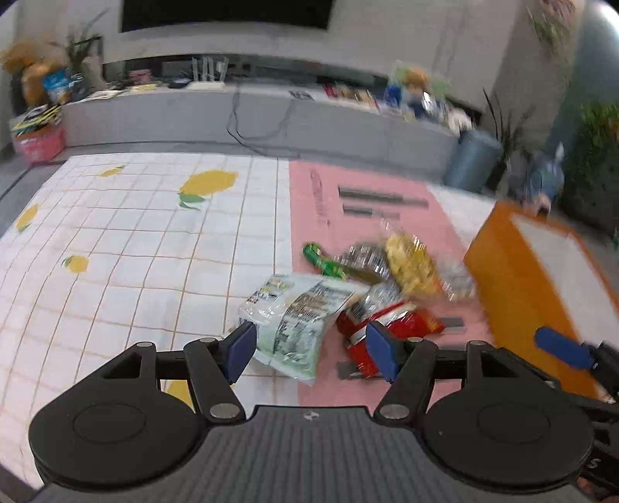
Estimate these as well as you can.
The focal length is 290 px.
> What's the depth to the spot at pixel x=109, y=395 (cm)?
5.5 cm
> Please report the distance between the lens and the spot at pixel x=415, y=119. Give it in cm.
138.1 cm
> Is it the case that the spot at pixel x=469, y=75 lies farther from the camera than the spot at pixel x=245, y=276?
yes
> Depth reading at the spot at pixel x=251, y=29 (cm)?
115.8 cm
> The spot at pixel x=229, y=207 farther than the spot at pixel x=428, y=295 by (cm)?
9.3 cm
